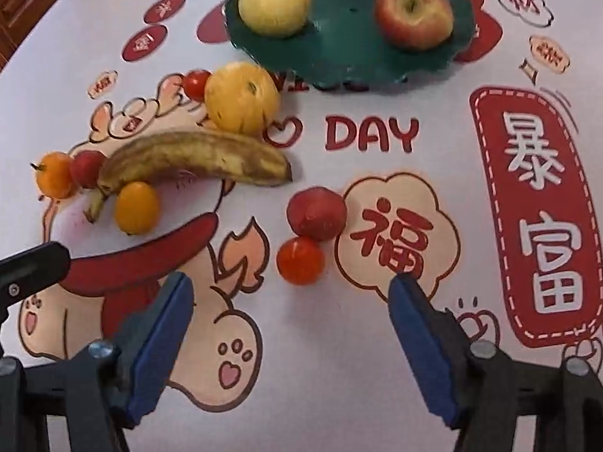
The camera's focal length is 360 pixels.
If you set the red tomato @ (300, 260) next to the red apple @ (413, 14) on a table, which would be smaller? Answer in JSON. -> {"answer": "red tomato"}
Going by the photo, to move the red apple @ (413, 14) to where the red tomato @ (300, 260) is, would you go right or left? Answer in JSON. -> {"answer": "left"}
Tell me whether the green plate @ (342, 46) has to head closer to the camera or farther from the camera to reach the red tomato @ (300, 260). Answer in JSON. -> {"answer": "closer"}
